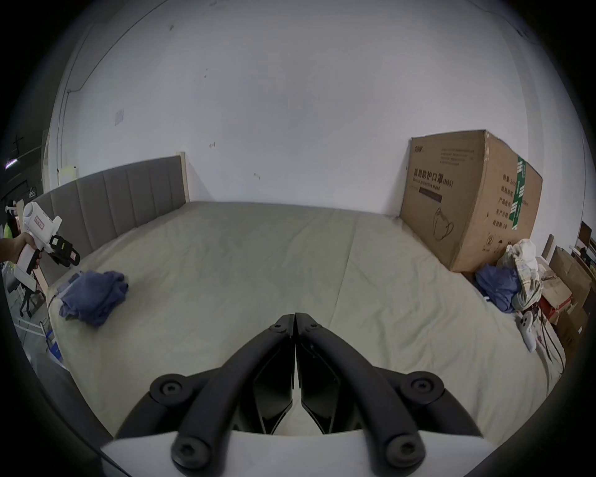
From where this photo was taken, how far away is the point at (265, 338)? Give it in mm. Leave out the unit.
76

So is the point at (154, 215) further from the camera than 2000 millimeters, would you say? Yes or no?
no

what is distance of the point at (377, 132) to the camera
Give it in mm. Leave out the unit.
830

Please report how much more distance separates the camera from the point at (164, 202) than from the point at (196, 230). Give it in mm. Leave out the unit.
251

